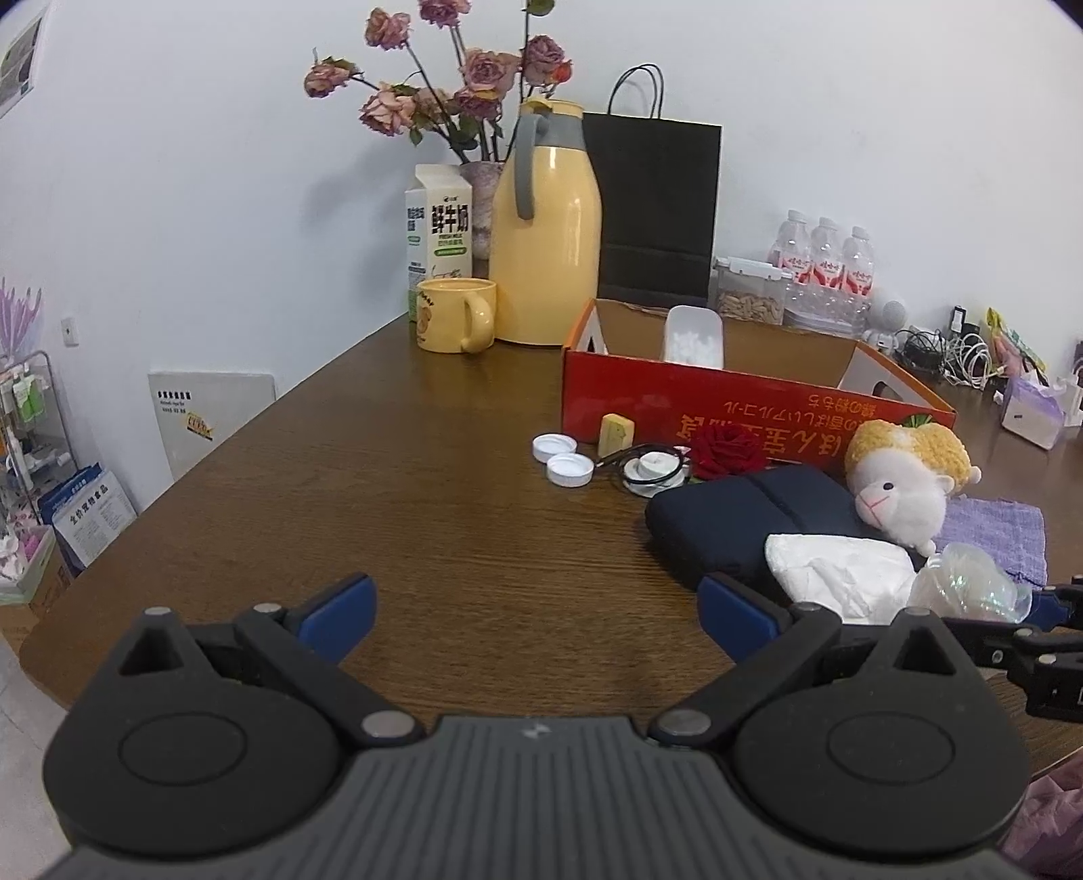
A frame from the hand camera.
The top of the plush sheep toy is 61 mm above the table.
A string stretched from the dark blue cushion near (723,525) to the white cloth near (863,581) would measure 81 mm.
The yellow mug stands 74 mm high.
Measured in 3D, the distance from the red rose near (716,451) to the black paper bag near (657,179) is 503 mm.
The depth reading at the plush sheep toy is 245 mm.
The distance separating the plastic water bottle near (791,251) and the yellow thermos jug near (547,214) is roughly 449 mm.
